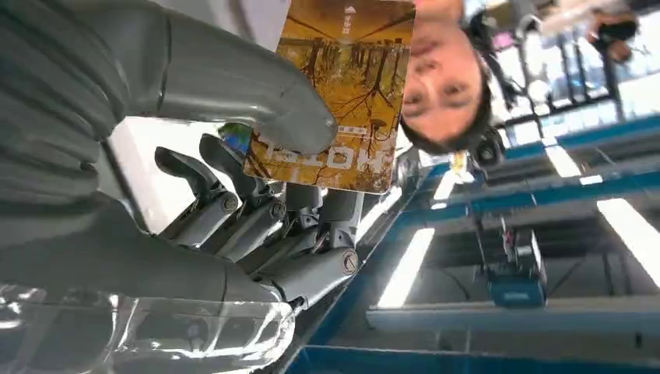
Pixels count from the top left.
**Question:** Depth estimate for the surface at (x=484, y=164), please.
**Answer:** 1.73 m

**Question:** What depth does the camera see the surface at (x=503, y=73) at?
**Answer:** 1.54 m

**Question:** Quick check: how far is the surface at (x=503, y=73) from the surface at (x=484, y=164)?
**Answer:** 0.45 m

